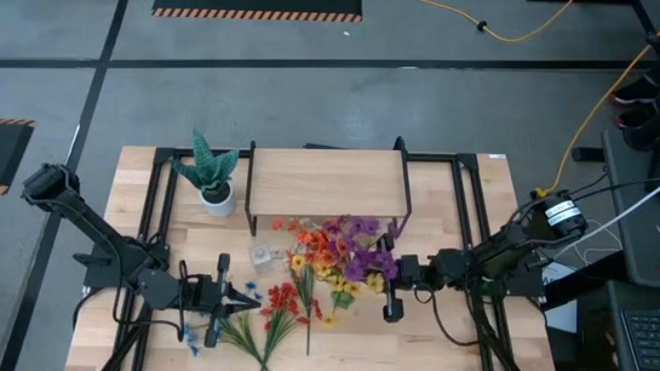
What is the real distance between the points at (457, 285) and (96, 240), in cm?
72.6
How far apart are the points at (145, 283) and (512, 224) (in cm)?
66.9
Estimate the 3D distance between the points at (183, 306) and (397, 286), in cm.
43.6
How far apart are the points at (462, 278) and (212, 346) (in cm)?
53.2
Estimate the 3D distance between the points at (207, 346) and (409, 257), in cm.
42.5
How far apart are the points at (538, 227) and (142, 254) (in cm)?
76.1
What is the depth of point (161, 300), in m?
0.66
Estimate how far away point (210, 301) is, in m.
0.69
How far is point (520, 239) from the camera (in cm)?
70.3
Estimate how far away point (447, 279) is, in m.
0.78
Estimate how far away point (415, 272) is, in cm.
75.8
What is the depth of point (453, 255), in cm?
77.3
